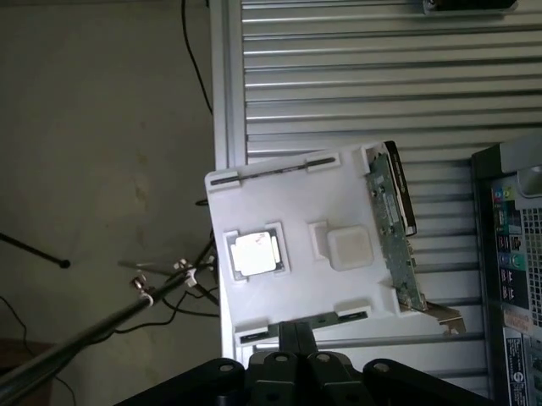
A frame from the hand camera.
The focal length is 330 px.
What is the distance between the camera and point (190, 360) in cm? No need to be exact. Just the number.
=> 122
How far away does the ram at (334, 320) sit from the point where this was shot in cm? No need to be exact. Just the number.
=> 35
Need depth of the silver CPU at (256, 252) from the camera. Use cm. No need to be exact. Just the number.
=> 36
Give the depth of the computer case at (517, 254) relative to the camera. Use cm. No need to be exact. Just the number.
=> 33
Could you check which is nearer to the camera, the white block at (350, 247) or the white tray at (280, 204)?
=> white block
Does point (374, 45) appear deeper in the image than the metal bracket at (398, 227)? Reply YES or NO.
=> YES
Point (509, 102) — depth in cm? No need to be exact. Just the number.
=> 39
